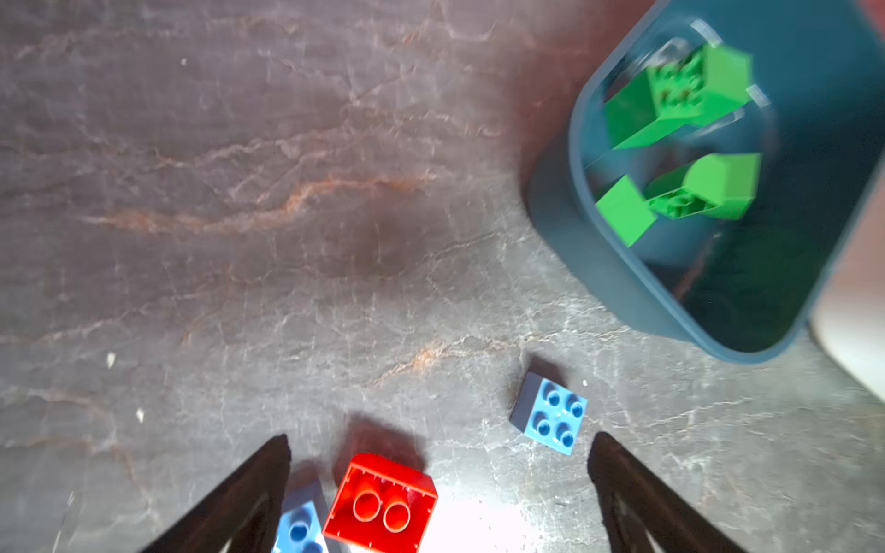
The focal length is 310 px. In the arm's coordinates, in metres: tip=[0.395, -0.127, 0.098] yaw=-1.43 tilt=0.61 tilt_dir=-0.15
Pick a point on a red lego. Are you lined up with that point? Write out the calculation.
Red lego: at (385, 500)
Spot straight below the gripper: (404, 387)
Offset right in the image ≈ -0.012 m
Offset up in the image ≈ -0.047 m
Image right, in the arm's axes = (cos(yaw), sin(yaw)) = (cos(-1.43), sin(-1.43)) = (0.140, -0.990)
Image up, in the arm's axes = (-sin(yaw), cos(yaw)) = (0.990, 0.140)
Move = offset right × image right + offset up × image up = -0.012 × (0.140, -0.990) + (-0.047) × (0.990, 0.140) = (-0.048, 0.005) m
Goal = tip + move = (0.395, -0.127) + (-0.048, 0.005) = (0.347, -0.122) m
Distance to move = √((-0.048)² + 0.005²) = 0.048 m
Lined up (within 0.02 m)? 0.048 ≥ 0.02, so no
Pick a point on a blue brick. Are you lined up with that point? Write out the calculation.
Blue brick: at (548, 409)
Spot straight below the gripper: (404, 387)
Offset right in the image ≈ 0.080 m
Offset up in the image ≈ -0.012 m
Image right, in the arm's axes = (cos(yaw), sin(yaw)) = (cos(-1.43), sin(-1.43)) = (0.140, -0.990)
Image up, in the arm's axes = (-sin(yaw), cos(yaw)) = (0.990, 0.140)
Move = offset right × image right + offset up × image up = 0.080 × (0.140, -0.990) + (-0.012) × (0.990, 0.140) = (-0.001, -0.081) m
Goal = tip + move = (0.395, -0.127) + (-0.001, -0.081) = (0.394, -0.208) m
Distance to move = √((-0.001)² + (-0.081)²) = 0.081 m
Lined up (within 0.02 m)? 0.081 ≥ 0.02, so no
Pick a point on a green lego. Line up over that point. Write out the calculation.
Green lego: at (711, 187)
Spot straight below the gripper: (404, 387)
Offset right in the image ≈ 0.191 m
Offset up in the image ≈ 0.114 m
Image right, in the arm's axes = (cos(yaw), sin(yaw)) = (cos(-1.43), sin(-1.43)) = (0.140, -0.990)
Image up, in the arm's axes = (-sin(yaw), cos(yaw)) = (0.990, 0.140)
Move = offset right × image right + offset up × image up = 0.191 × (0.140, -0.990) + 0.114 × (0.990, 0.140) = (0.140, -0.173) m
Goal = tip + move = (0.395, -0.127) + (0.140, -0.173) = (0.535, -0.300) m
Distance to move = √(0.140² + (-0.173)²) = 0.223 m
Lined up to begin with (within 0.02 m)? 0.223 ≥ 0.02, so no
